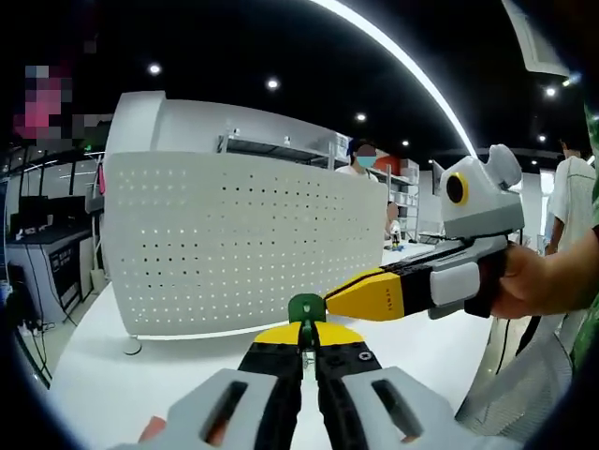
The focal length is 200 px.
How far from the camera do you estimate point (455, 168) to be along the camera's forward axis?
12.2 centimetres

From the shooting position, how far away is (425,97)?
226.0 cm

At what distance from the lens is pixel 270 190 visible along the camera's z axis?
0.383m

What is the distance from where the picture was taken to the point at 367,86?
2358 mm

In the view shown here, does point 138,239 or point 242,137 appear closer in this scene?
point 138,239

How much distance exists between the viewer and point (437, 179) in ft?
5.431

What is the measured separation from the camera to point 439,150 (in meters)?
4.091

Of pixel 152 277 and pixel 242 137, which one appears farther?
pixel 242 137

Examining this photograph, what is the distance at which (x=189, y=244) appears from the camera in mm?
314

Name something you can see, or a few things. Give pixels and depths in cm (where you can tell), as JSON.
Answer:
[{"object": "white table", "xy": [112, 375]}, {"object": "small green hook assembly", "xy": [306, 307], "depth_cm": 12.5}, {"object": "white perforated mounting plate", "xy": [243, 244], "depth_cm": 36.8}]

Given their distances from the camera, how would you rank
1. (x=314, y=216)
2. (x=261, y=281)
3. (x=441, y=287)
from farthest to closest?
(x=314, y=216) → (x=261, y=281) → (x=441, y=287)

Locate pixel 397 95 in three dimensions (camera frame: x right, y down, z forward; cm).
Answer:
(150.5, -217.6, 240.7)

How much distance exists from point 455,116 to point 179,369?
352.6 centimetres

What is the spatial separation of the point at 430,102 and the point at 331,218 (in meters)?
3.514

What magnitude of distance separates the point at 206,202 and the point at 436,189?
204.7 centimetres

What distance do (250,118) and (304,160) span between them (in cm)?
113.5

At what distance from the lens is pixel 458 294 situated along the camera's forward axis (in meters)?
0.084

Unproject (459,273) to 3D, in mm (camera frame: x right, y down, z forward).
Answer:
(87, 25, 85)
